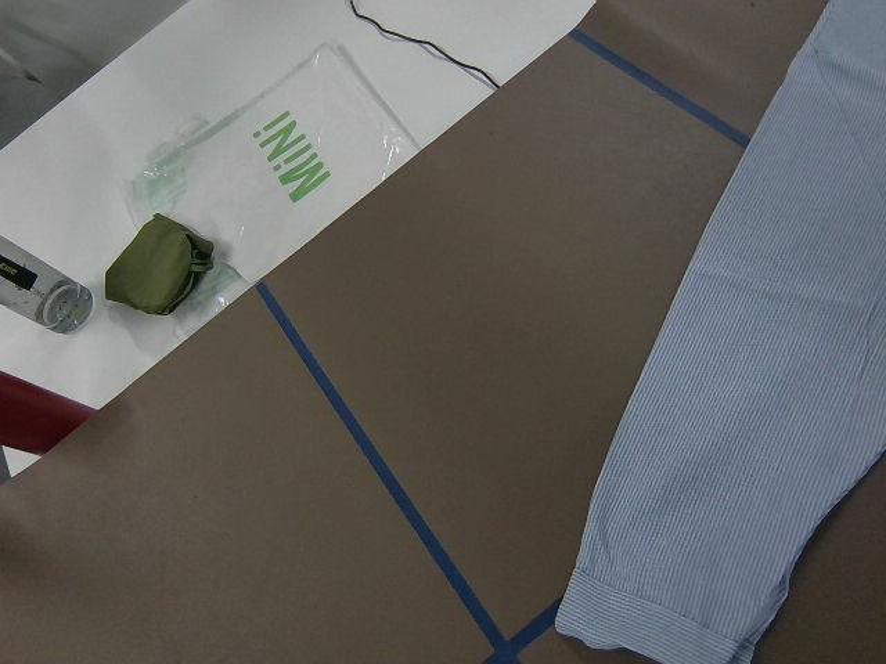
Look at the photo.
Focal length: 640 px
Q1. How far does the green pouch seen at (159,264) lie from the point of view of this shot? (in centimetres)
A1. 77.6

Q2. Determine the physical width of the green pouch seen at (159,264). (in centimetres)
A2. 11.5

